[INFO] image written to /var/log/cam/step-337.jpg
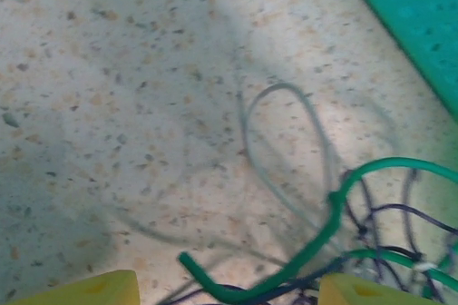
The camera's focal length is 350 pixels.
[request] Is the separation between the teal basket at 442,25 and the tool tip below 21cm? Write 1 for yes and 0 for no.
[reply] 1
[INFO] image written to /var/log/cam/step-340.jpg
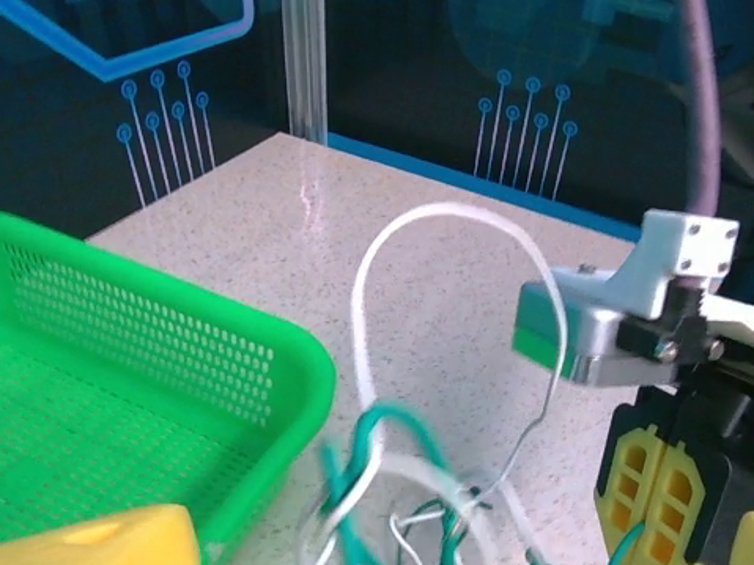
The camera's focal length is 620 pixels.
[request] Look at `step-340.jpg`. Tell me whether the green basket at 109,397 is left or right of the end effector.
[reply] Left
